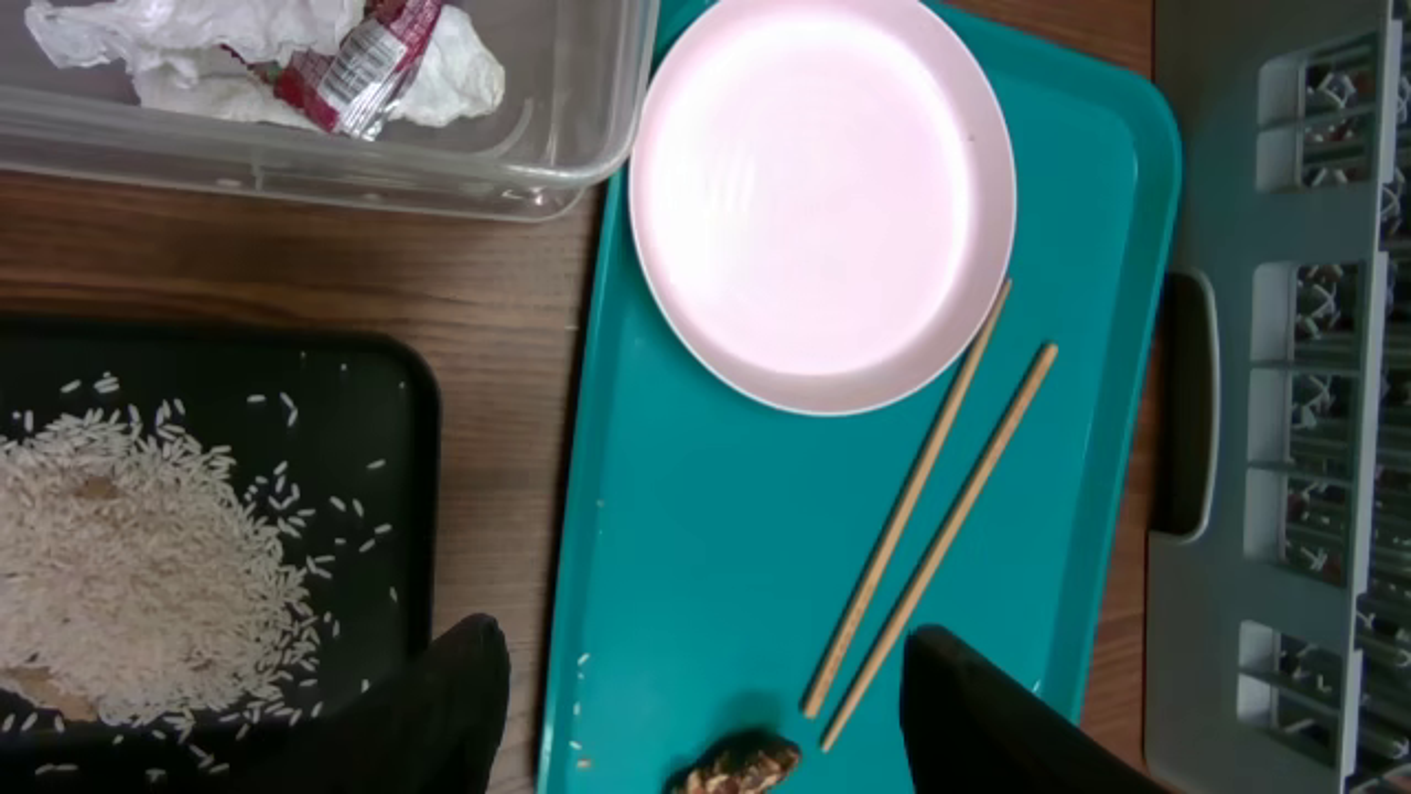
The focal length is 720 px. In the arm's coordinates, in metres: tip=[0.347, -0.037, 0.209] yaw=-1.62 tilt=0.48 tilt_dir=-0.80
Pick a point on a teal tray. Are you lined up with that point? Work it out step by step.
Teal tray: pixel (733, 495)
Going straight down, the gripper lands at: (531, 424)
Offset right in the image ≈ 0.090 m
Offset up in the image ≈ -0.036 m
Image right, in the arm's axes = (cos(yaw), sin(yaw)) = (cos(-1.62), sin(-1.62)) = (-0.049, -0.999)
Image up, in the arm's axes = (-sin(yaw), cos(yaw)) = (0.999, -0.049)
Move = offset right × image right + offset up × image up = 0.090 × (-0.049, -0.999) + (-0.036) × (0.999, -0.049) = (-0.040, -0.088) m
Goal = tip + move = (0.347, -0.037) + (-0.040, -0.088) = (0.307, -0.125) m
Distance to move = √((-0.040)² + (-0.088)²) = 0.097 m
Lined up (within 0.02 m)? 0.097 ≥ 0.02, so no
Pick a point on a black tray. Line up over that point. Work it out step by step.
Black tray: pixel (360, 384)
Going straight down, the gripper lands at: (531, 424)
Offset right in the image ≈ -0.064 m
Offset up in the image ≈ 0.018 m
Image right, in the arm's axes = (cos(yaw), sin(yaw)) = (cos(-1.62), sin(-1.62)) = (-0.049, -0.999)
Image up, in the arm's axes = (-sin(yaw), cos(yaw)) = (0.999, -0.049)
Move = offset right × image right + offset up × image up = -0.064 × (-0.049, -0.999) + 0.018 × (0.999, -0.049) = (0.021, 0.063) m
Goal = tip + move = (0.347, -0.037) + (0.021, 0.063) = (0.368, 0.026) m
Distance to move = √(0.021² + 0.063²) = 0.066 m
Lined up before moving (within 0.02 m)? 0.066 ≥ 0.02, so no
